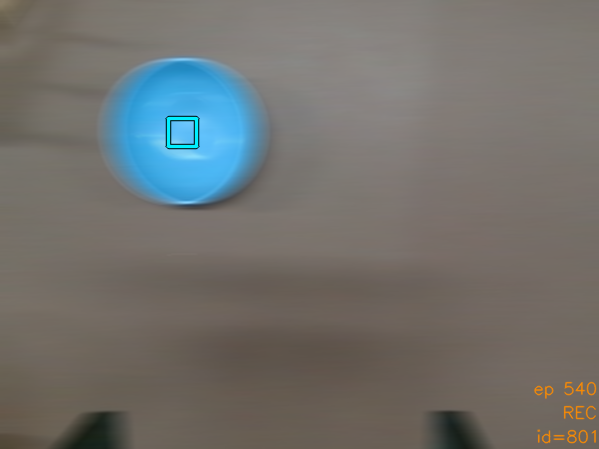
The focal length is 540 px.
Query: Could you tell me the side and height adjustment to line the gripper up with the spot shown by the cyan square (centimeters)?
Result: 12.0 centimetres to the left; 11.7 centimetres up
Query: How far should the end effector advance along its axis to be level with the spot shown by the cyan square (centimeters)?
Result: 37.7 centimetres
